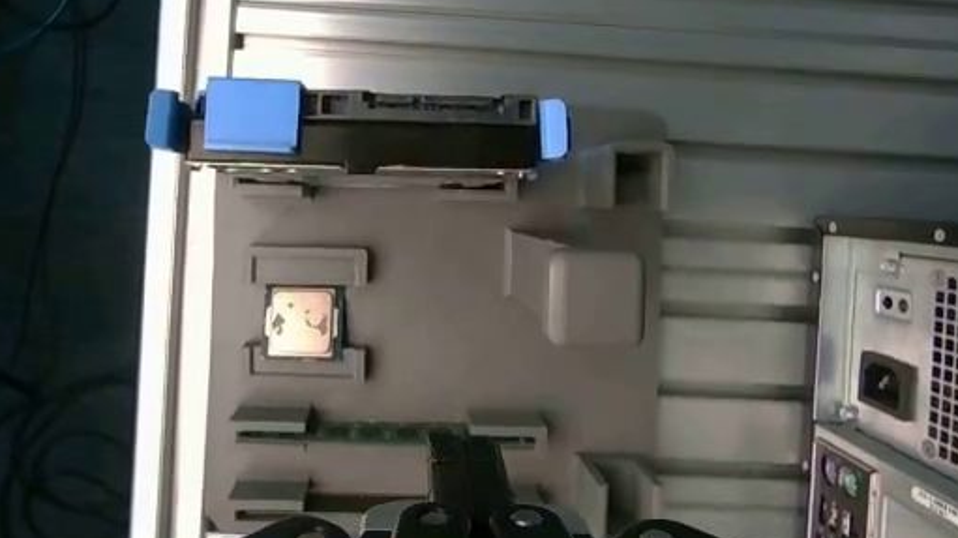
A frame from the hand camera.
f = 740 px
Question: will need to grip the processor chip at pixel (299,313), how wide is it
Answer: roughly 3.4 cm

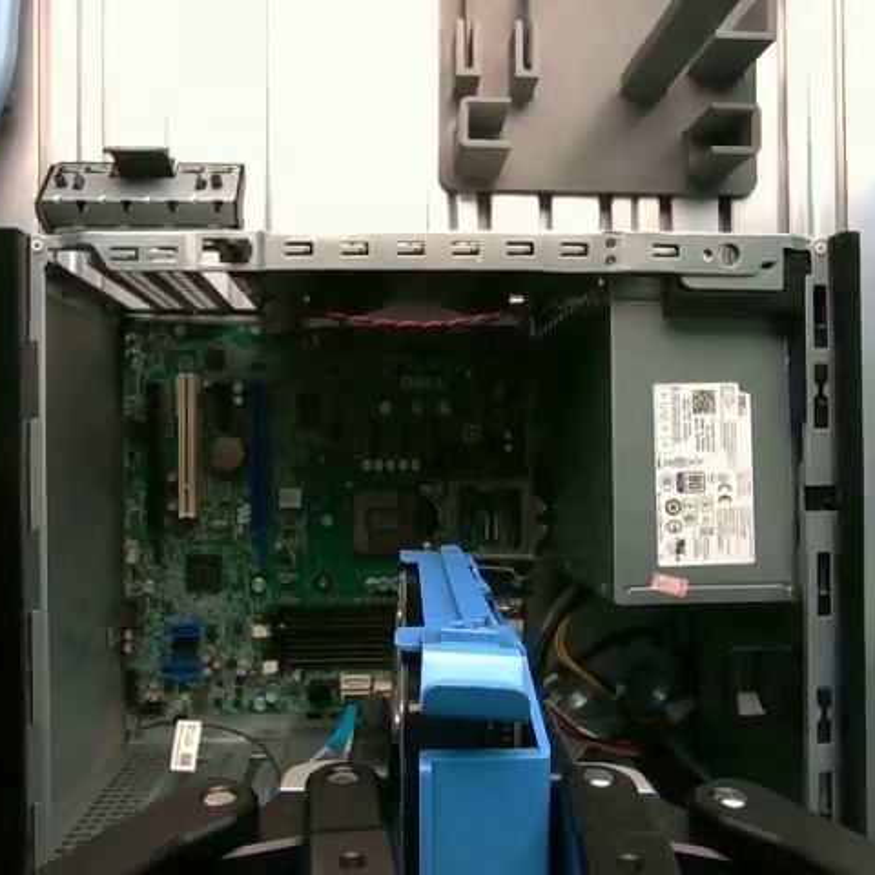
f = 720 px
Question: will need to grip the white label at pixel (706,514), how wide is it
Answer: roughly 4.2 cm

